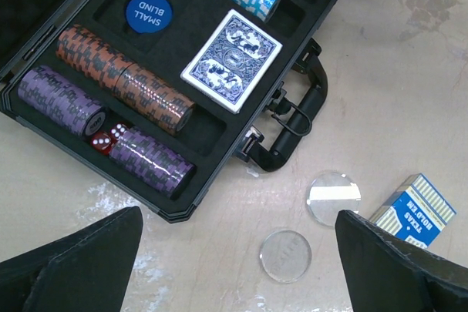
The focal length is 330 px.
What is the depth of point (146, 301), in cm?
34.8
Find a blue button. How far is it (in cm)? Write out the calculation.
Location: (149, 12)
Edges: (125, 13), (172, 13)
Apparent span = 172 - 125 = 47 px
Actual span ≈ 4.9 cm
Depth = focal length × actual span / apparent span = 330 × 4.9 / 47 = 34.4 cm
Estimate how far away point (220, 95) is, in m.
0.33
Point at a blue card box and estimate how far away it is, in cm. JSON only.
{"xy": [413, 214], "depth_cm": 38.7}
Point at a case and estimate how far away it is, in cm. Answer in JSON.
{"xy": [170, 209], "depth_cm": 31.5}
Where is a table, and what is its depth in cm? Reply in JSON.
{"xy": [425, 88], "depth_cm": 43.8}
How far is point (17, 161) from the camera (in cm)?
34.6
